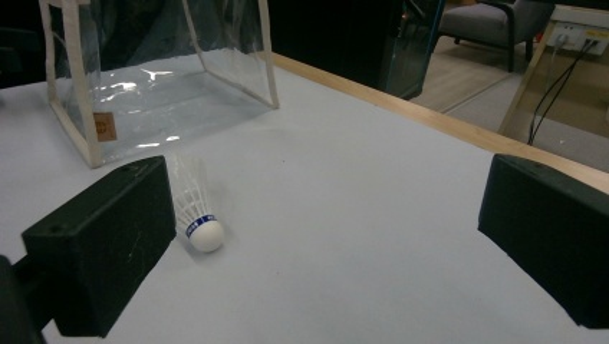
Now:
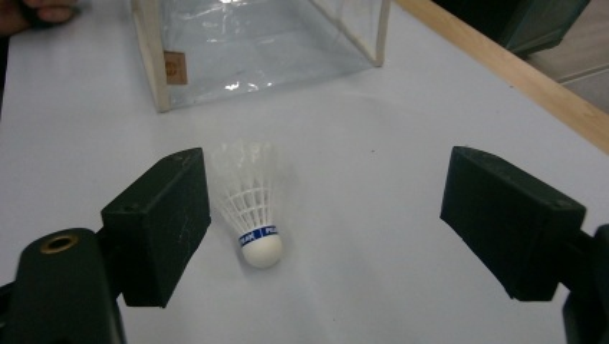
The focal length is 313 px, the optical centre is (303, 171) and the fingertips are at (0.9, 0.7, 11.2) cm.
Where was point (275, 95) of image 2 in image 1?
[195, 140]
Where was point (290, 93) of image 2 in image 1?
[208, 137]
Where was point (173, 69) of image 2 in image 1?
[102, 128]
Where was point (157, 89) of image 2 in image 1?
[89, 147]
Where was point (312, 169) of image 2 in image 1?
[238, 181]
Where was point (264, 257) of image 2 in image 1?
[209, 240]
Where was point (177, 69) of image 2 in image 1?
[106, 127]
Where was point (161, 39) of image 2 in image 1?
[90, 104]
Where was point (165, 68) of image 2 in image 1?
[96, 127]
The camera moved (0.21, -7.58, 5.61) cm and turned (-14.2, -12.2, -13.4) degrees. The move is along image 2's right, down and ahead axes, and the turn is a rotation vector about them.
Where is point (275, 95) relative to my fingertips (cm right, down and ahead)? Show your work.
Match in image 1: (195, 140)
Lens distortion: small
Without the rotation = (195, 140) rotated by (14.2, 12.2, 13.4) degrees = (280, 44)
Parallax in y = 44 − 95 = -51 px
Pixels from centre = 44 − 171 = -127 px
Depth = (focal length × move down − pixels from centre × move ahead) ÷ parallax = (313 × (-7.58) − (-127) × 5.61) ÷ (-51) = (-2372.54 − (-712.47)) ÷ (-51) = -1660.07 ÷ (-51) = 32.6 cm
Right of the camera = (x − centre x) × depth ÷ focal length = (275 − 303) × 32.6 ÷ 313 = -2.9 cm
Down from the camera = (y − centre y) × depth ÷ focal length = (95 − 171) × 32.6 ÷ 313 = -7.9 cm
From the fingertips = (right, down, depth) − fingertips = (-2.9, -7.9, 32.6) − (0.9, 0.7, 11.2) = (-3.8, -8.6, 21.4) cm
Would the fingertips close on that exact spot? no
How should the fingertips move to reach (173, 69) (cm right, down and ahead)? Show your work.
Match in image 1: (102, 128)
Lens distortion: small
Without the rotation = (102, 128) rotated by (14.2, 12.2, 13.4) degrees = (197, 16)
Parallax in y = 16 − 69 = -53 px
Pixels from centre = 16 − 171 = -155 px
Depth = (focal length × move down − pixels from centre × move ahead) ÷ parallax = (313 × (-7.58) − (-155) × 5.61) ÷ (-53) = (-2372.54 − (-869.55)) ÷ (-53) = -1502.99 ÷ (-53) = 28.4 cm
Right of the camera ≈ -11.9 cm
Down from the camera ≈ -9.3 cm
From the fingertips = (right, down, depth) − fingertips = (-11.9, -9.3, 28.4) − (0.9, 0.7, 11.2) = (-12.8, -10.0, 17.2) cm
Would the fingertips close on that exact spot? no
